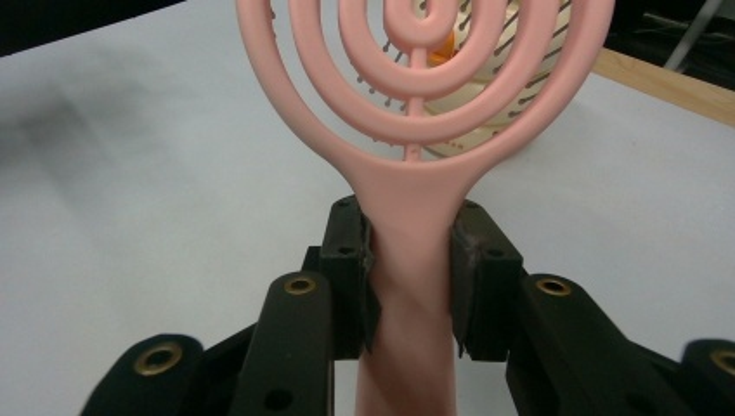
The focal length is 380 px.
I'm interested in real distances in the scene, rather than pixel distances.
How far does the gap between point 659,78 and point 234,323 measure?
0.441 metres

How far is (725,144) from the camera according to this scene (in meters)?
0.277

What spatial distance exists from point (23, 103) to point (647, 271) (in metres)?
0.494

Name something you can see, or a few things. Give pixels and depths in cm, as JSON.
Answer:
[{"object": "brush", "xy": [416, 104], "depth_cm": 7.7}]

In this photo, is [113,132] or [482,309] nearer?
[482,309]

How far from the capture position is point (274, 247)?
0.228 m

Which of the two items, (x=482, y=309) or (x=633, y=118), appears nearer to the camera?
(x=482, y=309)

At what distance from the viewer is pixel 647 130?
0.289m

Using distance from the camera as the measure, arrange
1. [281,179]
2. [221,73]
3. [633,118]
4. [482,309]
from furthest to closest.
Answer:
1. [221,73]
2. [633,118]
3. [281,179]
4. [482,309]

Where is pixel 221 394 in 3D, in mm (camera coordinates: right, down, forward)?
(-24, 31, 62)

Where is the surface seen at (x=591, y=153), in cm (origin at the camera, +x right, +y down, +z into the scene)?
(16.5, -4.0, 27.4)

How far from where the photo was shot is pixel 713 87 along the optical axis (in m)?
0.359

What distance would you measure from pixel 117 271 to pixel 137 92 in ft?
0.636

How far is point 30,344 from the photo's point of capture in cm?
19.2

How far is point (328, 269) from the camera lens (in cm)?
7.4

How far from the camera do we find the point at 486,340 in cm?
7.8

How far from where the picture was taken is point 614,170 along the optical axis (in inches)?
10.35

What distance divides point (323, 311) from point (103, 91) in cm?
38.4
